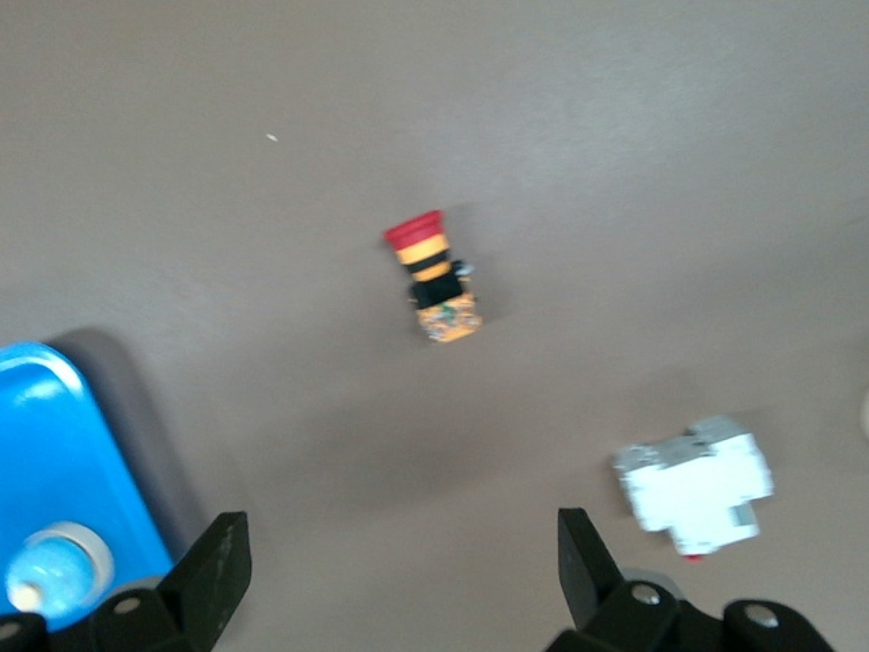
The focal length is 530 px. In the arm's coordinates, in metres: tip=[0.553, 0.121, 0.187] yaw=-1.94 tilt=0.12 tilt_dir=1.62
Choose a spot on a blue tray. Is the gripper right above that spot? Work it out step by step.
Blue tray: pixel (64, 472)
Going straight down, the gripper lands at: (450, 370)
Error right in the picture: about -0.289 m
Error up in the picture: about -0.081 m
Picture right, in the arm's axes = (cos(yaw), sin(yaw)) = (cos(-1.94), sin(-1.94)) = (-0.361, -0.933)
Picture up, in the arm's axes = (-sin(yaw), cos(yaw)) = (0.933, -0.361)
Move = error right * picture right + error up * picture up = -0.289 * (-0.361, -0.933) + (-0.081) * (0.933, -0.361) = (0.029, 0.299) m
Goal = tip + move = (0.553, 0.121) + (0.029, 0.299) = (0.582, 0.420) m
Length of the move = sqrt(0.029^2 + 0.299^2) = 0.300 m
Lined up (within 0.02 m)? 0.300 >= 0.02, so no
